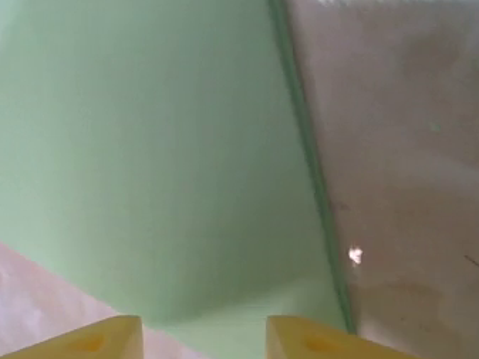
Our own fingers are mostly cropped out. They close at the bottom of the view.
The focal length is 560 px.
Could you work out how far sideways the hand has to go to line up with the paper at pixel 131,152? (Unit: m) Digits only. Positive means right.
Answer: -0.017
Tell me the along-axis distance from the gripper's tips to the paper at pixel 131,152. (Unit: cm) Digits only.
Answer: 4.6
